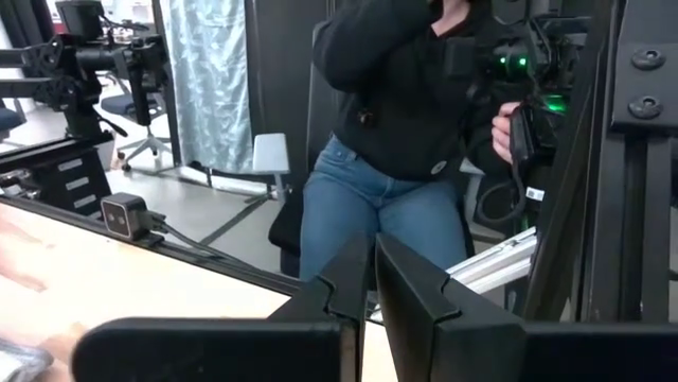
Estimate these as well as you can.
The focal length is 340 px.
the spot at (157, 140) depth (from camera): 320.7 cm
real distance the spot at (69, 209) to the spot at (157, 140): 277.0 cm
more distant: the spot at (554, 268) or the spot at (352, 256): the spot at (554, 268)
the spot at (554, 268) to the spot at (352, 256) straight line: 16.3 cm
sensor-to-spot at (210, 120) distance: 250.4 cm
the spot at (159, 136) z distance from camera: 330.8 cm
